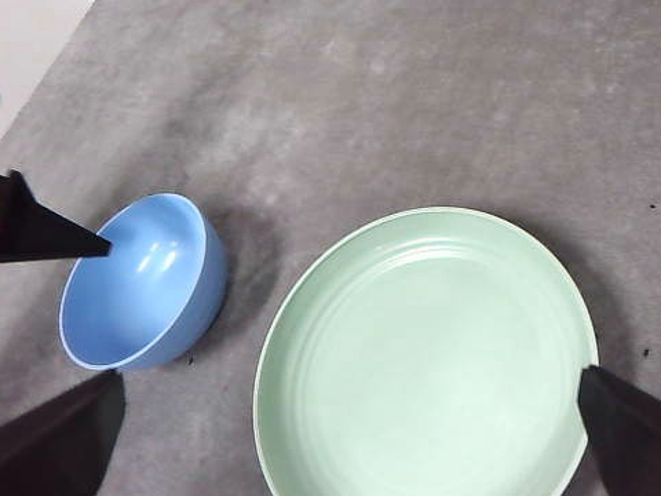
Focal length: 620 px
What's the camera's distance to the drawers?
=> I'd need a view that shows the drawers, and this one doesn't.
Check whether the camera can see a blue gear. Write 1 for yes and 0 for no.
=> 0
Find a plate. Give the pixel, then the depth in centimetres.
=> column 423, row 385, 35.1 cm
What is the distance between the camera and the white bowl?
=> I can't tell, because I don't see any white bowl.
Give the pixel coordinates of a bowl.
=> column 149, row 283
